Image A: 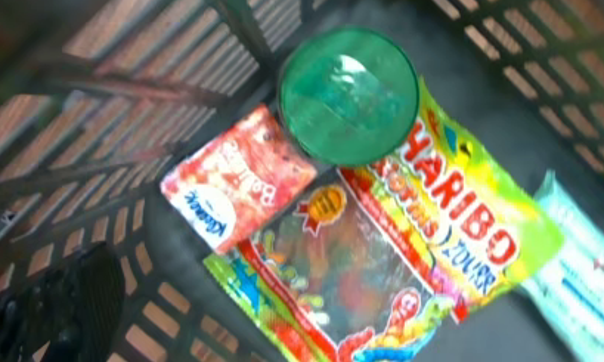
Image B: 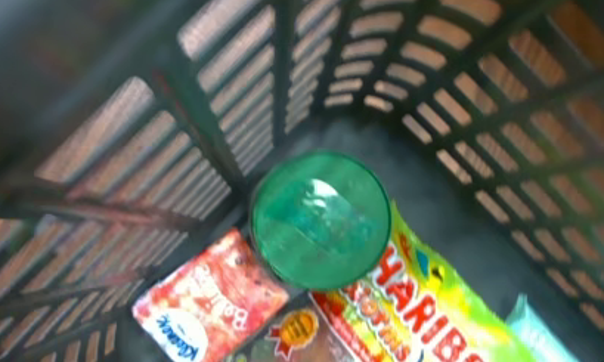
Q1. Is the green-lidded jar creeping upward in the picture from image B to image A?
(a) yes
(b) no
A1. a

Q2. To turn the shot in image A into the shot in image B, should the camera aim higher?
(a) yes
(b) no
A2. a

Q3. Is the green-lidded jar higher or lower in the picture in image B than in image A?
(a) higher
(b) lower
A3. b

